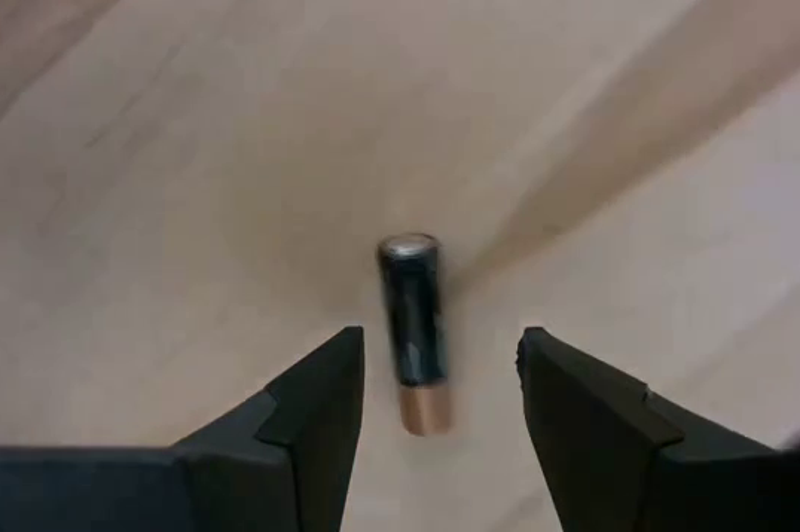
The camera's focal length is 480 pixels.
Query: If the hand keeps moving straight where it points, how far until the fingertips are level with the black copper-ended battery @ (412, 332)? Answer in a sentence.
Result: The approach-axis offset between the TCP and the black copper-ended battery @ (412, 332) is 12 mm.
Query: What left-right shift would put the TCP in line with the black copper-ended battery @ (412, 332)? Answer in a sentence.
Result: The lateral move that lines the hand up with the black copper-ended battery @ (412, 332) is 8 mm to the left.
